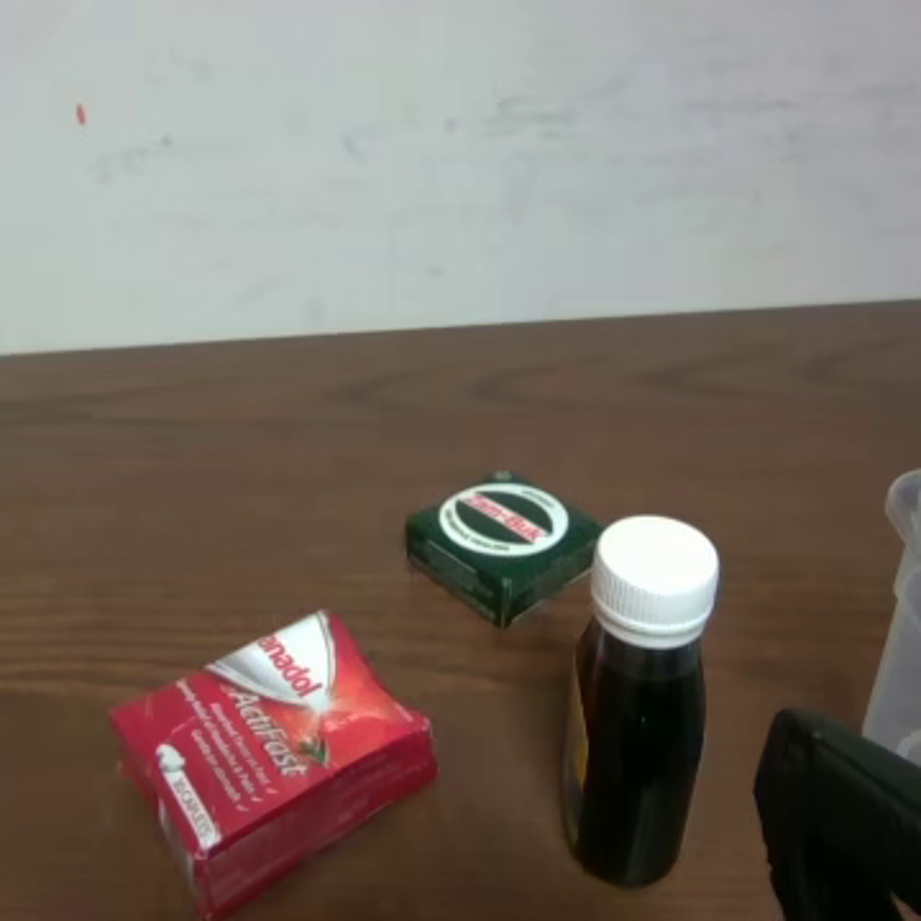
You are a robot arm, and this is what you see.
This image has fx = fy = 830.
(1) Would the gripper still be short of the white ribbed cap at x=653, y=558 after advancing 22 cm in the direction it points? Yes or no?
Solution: No
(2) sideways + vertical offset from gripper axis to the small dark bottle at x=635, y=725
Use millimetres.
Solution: Right: 77 mm; down: 86 mm
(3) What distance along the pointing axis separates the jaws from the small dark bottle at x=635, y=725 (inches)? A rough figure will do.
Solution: 4 in
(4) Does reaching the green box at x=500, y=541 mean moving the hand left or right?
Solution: Right
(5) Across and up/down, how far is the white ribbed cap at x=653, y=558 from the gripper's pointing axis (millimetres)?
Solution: Right: 78 mm; down: 41 mm
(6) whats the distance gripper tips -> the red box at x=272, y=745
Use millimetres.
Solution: 178 mm
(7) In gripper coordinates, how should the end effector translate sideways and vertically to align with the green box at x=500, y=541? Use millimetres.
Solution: Right: 67 mm; down: 115 mm
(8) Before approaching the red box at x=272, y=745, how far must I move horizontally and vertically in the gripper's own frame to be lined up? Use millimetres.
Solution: Left: 22 mm; down: 124 mm
